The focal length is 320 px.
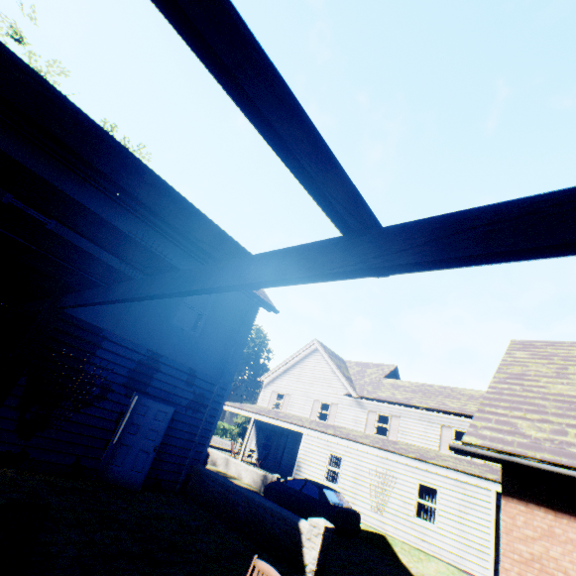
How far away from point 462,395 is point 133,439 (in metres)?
20.9

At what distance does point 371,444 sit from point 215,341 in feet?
36.9

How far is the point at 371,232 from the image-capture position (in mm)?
1086

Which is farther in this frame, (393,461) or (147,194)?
(393,461)

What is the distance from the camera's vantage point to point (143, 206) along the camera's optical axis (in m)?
1.42

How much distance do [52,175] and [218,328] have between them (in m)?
6.40

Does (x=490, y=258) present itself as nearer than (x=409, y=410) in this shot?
Yes

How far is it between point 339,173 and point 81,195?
9469mm

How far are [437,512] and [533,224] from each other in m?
17.5

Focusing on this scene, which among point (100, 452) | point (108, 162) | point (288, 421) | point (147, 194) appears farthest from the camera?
point (288, 421)

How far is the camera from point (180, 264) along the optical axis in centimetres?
1040

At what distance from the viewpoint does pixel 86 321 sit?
828 centimetres

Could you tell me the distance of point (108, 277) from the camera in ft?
8.96

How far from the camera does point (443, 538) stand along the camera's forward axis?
13.2 meters

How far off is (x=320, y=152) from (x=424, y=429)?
23.2 meters

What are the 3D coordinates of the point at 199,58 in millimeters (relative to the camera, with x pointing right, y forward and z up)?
(-207, 752, 537)

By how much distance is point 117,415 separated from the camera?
8637 mm

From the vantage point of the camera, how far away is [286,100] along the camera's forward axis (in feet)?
2.95

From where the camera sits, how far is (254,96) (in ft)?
2.65

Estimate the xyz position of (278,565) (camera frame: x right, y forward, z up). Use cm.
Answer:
(-21, 660, -586)

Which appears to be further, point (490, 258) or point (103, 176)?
point (103, 176)

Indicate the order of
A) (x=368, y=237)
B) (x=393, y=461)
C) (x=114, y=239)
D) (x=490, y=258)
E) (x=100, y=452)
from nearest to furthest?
(x=490, y=258) → (x=368, y=237) → (x=114, y=239) → (x=100, y=452) → (x=393, y=461)

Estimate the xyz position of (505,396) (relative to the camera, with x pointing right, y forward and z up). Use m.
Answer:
(5.10, 7.42, -2.54)
